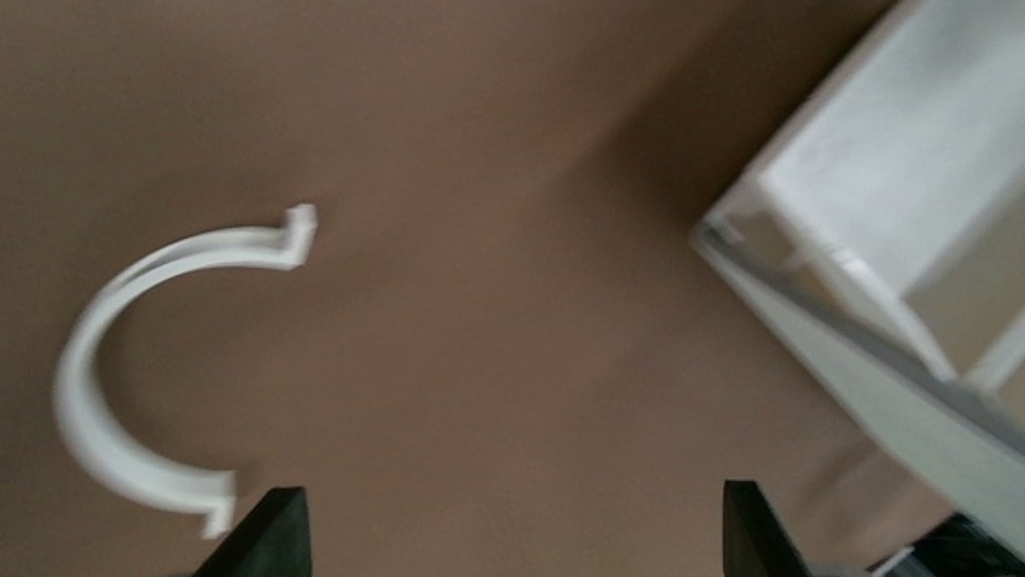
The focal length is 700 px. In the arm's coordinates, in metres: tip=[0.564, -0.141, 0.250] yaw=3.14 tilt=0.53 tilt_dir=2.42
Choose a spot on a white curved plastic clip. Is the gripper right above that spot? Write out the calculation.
White curved plastic clip: pixel (111, 454)
Spot straight below the gripper: (349, 171)
Error right in the picture: about -0.145 m
Error up in the picture: about -0.129 m
Picture right, in the arm's axes = (cos(yaw), sin(yaw)) = (cos(3.14), sin(3.14)) = (-1.000, 0.002)
Picture up, in the arm's axes = (-sin(yaw), cos(yaw)) = (-0.002, -1.000)
Move = error right * picture right + error up * picture up = -0.145 * (-1.000, 0.002) + (-0.129) * (-0.002, -1.000) = (0.145, 0.129) m
New position = tip + move = (0.564, -0.141) + (0.145, 0.129) = (0.709, -0.012) m
Distance to move = sqrt(0.145^2 + 0.129^2) = 0.194 m
Lined up (within 0.02 m)? 0.194 >= 0.02, so no
